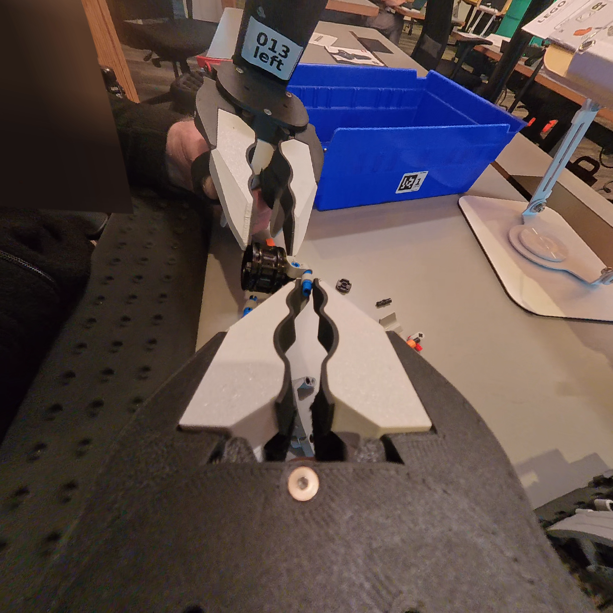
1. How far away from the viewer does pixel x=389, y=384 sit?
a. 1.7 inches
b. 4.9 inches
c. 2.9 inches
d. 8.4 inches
c. 2.9 inches
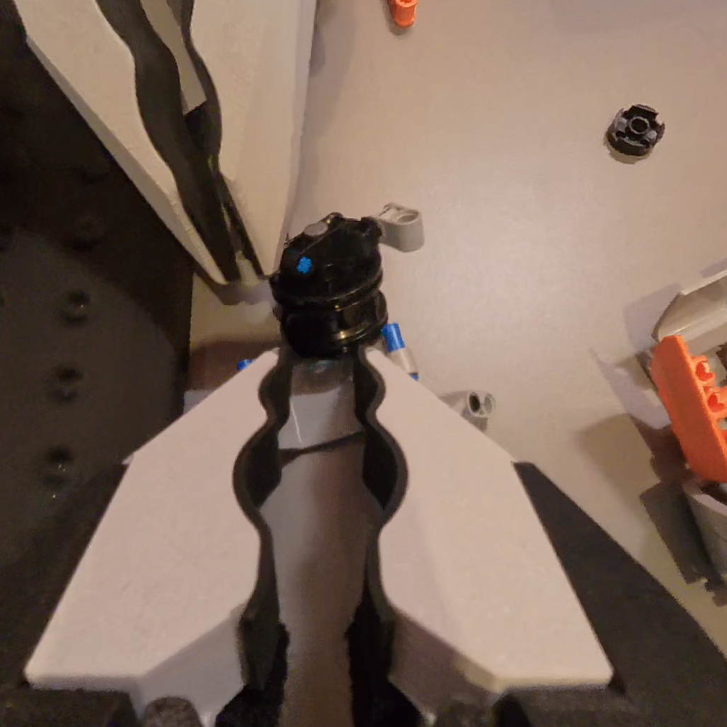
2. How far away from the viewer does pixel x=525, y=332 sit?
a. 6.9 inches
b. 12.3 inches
a. 6.9 inches
